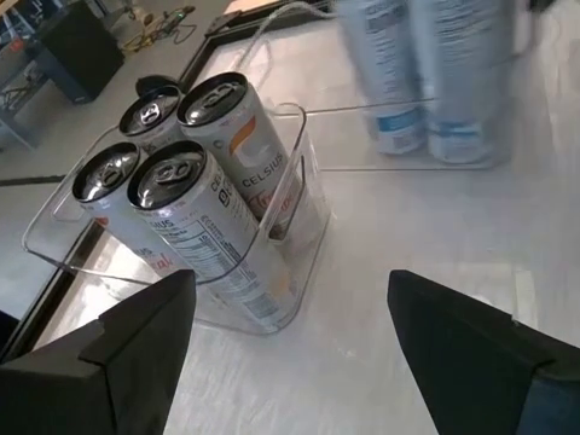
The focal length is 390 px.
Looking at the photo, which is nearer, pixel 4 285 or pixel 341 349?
pixel 341 349

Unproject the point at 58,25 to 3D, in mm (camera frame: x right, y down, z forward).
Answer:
(-1893, -1566, 3053)

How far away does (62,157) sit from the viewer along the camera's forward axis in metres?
2.926

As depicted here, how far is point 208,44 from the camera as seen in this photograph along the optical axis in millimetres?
701

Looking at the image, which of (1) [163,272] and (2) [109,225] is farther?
(1) [163,272]

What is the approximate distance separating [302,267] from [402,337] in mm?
241

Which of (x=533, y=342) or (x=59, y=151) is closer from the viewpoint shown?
(x=533, y=342)

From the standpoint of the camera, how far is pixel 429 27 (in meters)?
0.256

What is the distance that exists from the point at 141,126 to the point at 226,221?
0.108 meters

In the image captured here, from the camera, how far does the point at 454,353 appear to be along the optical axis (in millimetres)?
79

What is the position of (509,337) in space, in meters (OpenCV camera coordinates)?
(0.038, 0.021, 0.070)

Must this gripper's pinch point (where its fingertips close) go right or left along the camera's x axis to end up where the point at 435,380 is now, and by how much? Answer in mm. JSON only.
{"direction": "right", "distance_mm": 29}

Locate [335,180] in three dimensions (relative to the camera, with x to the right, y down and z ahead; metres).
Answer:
(0.044, -0.037, 0.398)

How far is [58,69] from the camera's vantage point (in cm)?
313.6

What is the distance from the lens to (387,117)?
34.0 cm

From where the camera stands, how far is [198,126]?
0.246 meters

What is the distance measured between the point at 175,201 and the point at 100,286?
11.06 inches

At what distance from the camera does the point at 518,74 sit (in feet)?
1.300

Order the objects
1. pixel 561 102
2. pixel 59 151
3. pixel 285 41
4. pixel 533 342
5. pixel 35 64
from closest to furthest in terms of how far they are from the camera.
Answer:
pixel 533 342, pixel 561 102, pixel 285 41, pixel 59 151, pixel 35 64

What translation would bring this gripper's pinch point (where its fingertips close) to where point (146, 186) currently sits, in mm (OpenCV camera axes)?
(-87, -38, 116)

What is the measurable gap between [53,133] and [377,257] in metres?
3.728

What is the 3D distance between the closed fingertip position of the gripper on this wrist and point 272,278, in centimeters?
17.4

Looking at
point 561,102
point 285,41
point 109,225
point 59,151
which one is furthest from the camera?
point 59,151

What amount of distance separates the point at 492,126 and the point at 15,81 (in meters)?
4.228

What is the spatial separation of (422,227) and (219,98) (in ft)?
0.631

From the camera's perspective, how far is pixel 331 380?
27.9 centimetres

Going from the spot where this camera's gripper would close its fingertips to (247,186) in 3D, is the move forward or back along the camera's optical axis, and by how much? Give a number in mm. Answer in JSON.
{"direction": "forward", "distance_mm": 163}
